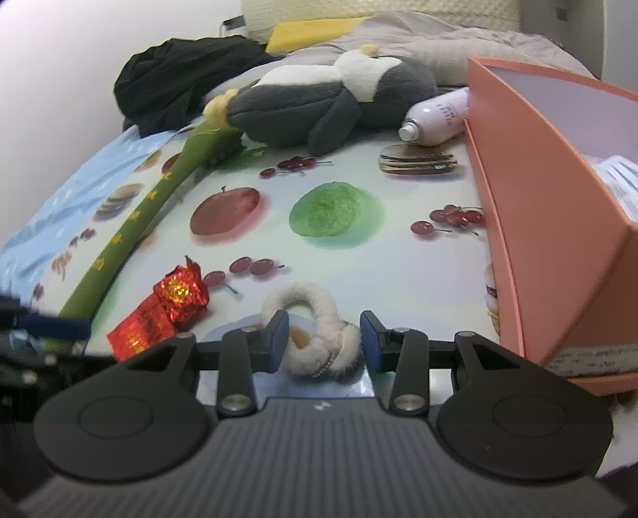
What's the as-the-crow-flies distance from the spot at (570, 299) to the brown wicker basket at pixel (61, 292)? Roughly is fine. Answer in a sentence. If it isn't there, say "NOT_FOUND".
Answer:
NOT_FOUND
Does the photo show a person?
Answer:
No.
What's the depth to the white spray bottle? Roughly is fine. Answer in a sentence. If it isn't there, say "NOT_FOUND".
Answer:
It's about 316 millimeters away.
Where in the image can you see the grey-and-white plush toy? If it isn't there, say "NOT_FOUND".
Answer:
(319, 104)
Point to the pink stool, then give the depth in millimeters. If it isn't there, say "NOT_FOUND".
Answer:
NOT_FOUND
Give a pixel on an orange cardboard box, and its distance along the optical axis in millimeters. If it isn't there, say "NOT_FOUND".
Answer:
(538, 199), 113 millimeters
